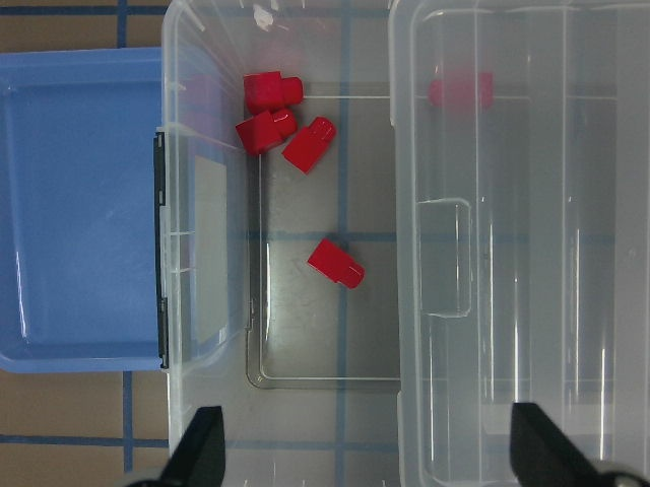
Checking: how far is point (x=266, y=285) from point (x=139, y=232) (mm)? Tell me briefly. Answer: Between point (x=266, y=285) and point (x=139, y=232), the distance is 150 millimetres.
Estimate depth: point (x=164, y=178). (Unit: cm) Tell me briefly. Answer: Point (x=164, y=178) has a depth from the camera of 34.5 centimetres.
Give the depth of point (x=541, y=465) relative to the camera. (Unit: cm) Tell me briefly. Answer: The range from the camera to point (x=541, y=465) is 12.3 centimetres.
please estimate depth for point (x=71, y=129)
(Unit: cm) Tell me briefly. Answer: Measured from the camera, point (x=71, y=129) is 50.9 centimetres away.
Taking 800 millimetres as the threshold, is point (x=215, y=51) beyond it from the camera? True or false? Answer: false
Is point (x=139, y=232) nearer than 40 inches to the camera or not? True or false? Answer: true
